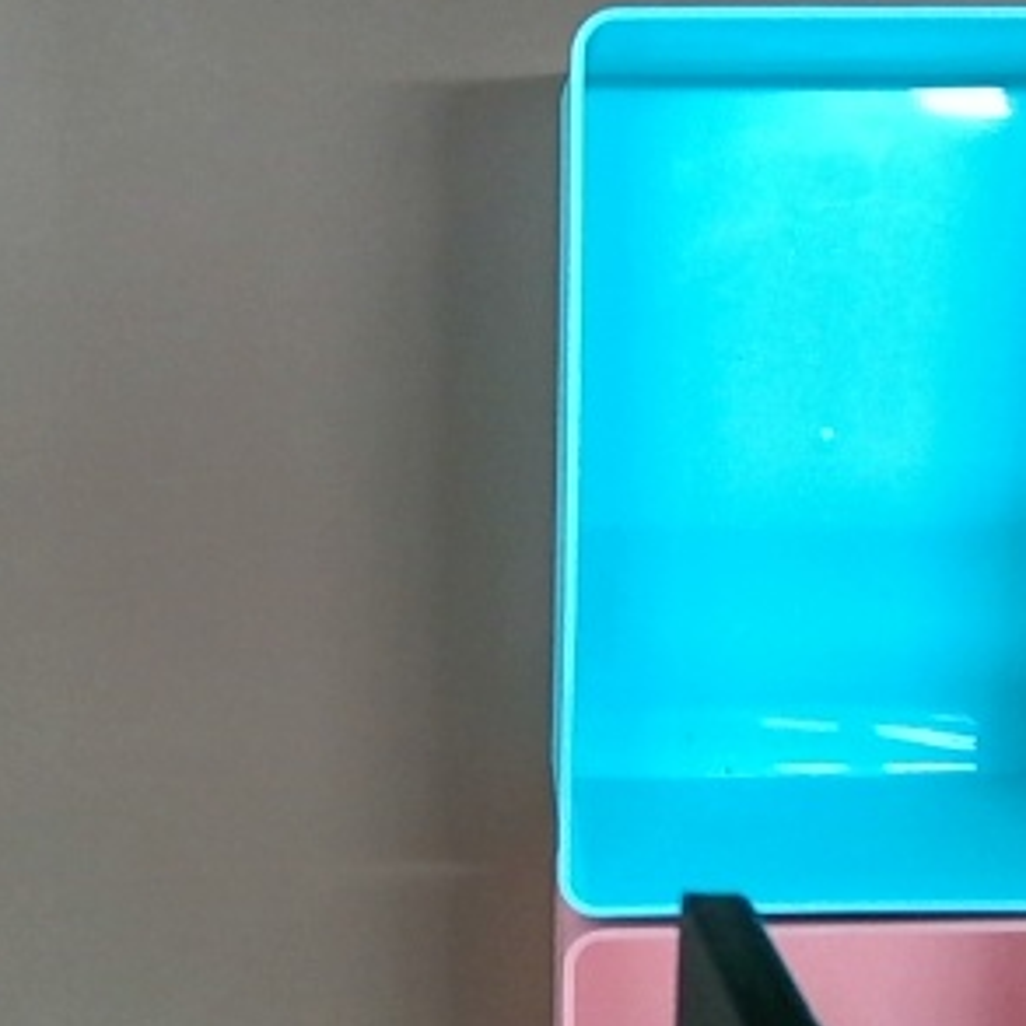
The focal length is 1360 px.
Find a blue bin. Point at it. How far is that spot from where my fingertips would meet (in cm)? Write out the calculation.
Where the fingertips would meet: at (294, 922), depth ≈ 16.4 cm
Blue bin: at (922, 274), depth ≈ 55.2 cm
Ahead = object depth − fingertip depth = 55.2 − 16.4 = 38.8 cm
Right of the fingertips ≈ 23.1 cm
Down from the fingertips ≈ -12.3 cm
Total distance = √(ahead² + right² + down²) = √(38.8² + 23.1² + (-12.3)²) = 46.8 cm
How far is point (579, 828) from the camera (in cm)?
54.1
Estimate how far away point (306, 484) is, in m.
0.57
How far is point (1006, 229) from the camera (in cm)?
54.9
